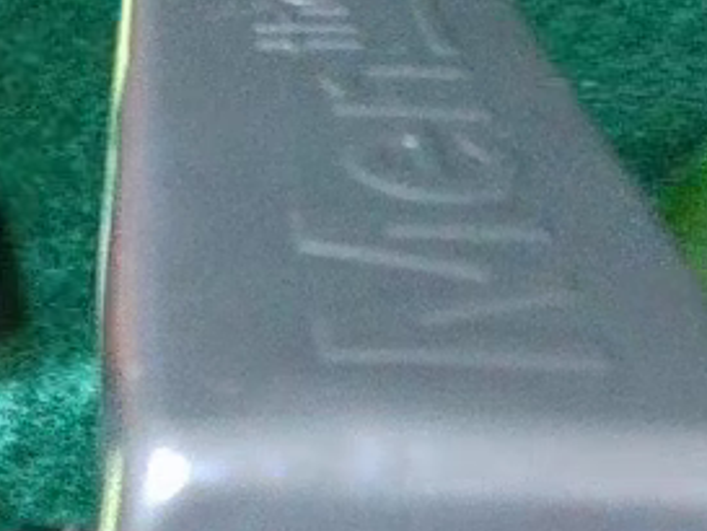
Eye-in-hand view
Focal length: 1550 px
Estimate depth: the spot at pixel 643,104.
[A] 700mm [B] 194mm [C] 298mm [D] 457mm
[C]

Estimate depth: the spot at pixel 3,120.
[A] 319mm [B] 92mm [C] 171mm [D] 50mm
[A]

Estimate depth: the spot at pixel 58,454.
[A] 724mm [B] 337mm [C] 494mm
[B]

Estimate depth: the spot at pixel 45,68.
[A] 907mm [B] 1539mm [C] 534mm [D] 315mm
[D]

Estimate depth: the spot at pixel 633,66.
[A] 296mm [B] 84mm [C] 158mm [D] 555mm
[A]

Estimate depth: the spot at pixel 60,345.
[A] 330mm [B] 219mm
[A]

